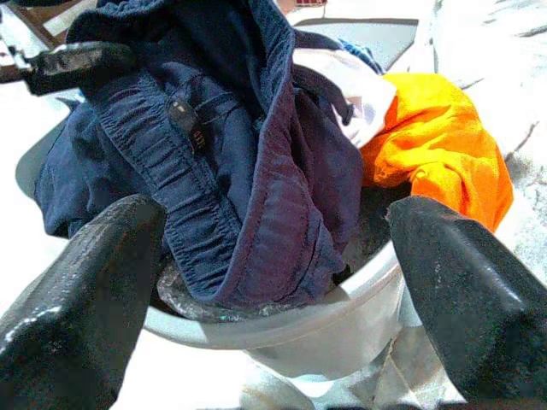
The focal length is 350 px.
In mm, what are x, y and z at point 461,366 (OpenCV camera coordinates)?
(37, 32, 68)

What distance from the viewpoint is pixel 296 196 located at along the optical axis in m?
0.167

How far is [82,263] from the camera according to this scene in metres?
0.065

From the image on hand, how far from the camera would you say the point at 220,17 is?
216 millimetres

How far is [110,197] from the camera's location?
0.774 feet

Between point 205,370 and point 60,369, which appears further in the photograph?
point 205,370

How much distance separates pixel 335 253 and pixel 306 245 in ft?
0.052

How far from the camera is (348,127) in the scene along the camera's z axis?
239 millimetres

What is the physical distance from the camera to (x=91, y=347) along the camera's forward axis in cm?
6.2

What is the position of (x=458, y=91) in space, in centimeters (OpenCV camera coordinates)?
(14.0, -8.4, 26.1)

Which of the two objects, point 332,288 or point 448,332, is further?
point 332,288

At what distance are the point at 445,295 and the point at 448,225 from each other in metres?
0.015

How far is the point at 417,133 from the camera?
0.242 metres

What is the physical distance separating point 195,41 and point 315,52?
8.2cm

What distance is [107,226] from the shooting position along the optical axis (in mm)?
75

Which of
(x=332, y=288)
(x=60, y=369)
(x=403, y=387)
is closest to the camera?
(x=60, y=369)

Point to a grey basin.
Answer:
(342, 329)

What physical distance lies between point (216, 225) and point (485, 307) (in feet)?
0.494
